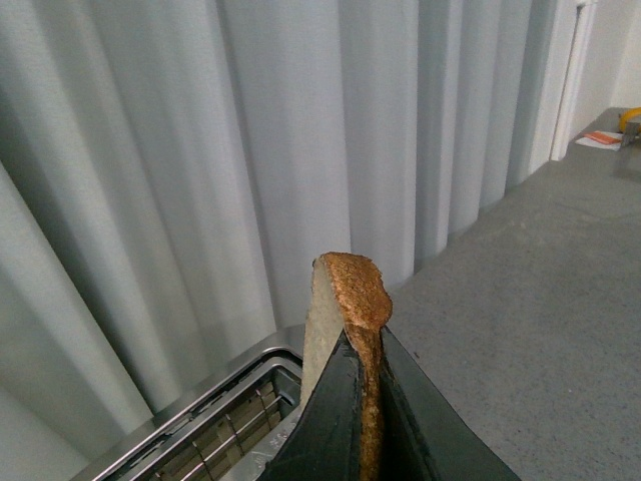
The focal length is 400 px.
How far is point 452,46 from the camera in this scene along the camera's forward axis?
53.8cm

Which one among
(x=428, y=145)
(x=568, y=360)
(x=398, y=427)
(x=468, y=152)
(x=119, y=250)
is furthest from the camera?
(x=468, y=152)

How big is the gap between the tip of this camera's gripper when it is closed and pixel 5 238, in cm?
25.6

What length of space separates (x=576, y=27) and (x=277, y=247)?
77.9 centimetres

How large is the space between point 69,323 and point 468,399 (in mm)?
393

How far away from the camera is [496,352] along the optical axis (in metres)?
0.483

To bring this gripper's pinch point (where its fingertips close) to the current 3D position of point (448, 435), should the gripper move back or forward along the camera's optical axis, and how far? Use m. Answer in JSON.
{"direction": "back", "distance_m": 0.036}

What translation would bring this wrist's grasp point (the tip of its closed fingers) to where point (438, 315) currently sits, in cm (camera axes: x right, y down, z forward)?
(15.5, 7.4, 45.2)

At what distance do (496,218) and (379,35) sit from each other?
0.438m

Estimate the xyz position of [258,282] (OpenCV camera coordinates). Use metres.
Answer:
(-0.066, 0.039, 0.426)

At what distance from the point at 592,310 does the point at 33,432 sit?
0.617 meters

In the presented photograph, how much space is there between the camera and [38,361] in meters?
0.300

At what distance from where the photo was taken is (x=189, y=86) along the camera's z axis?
13.14 inches

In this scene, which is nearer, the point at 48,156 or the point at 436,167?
the point at 48,156

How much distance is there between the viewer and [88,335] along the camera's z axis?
11.73 inches

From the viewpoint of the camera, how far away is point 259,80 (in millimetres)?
408

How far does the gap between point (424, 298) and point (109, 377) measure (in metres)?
0.421

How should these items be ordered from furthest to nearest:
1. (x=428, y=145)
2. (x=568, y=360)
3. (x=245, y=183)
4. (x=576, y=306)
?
(x=428, y=145)
(x=576, y=306)
(x=568, y=360)
(x=245, y=183)

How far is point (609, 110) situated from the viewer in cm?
114.0

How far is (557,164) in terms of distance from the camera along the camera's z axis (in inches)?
36.84

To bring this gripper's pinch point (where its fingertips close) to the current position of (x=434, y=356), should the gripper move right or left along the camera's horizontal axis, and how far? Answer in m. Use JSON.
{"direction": "right", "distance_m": 0.133}

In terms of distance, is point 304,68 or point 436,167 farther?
point 436,167

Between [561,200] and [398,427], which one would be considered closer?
[398,427]

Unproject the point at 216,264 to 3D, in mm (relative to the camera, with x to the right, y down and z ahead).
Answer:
(-108, 19, 416)

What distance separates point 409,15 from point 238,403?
0.454 meters

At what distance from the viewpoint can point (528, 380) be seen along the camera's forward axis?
441mm

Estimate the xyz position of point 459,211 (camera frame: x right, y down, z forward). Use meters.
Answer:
(0.251, -0.061, 0.721)
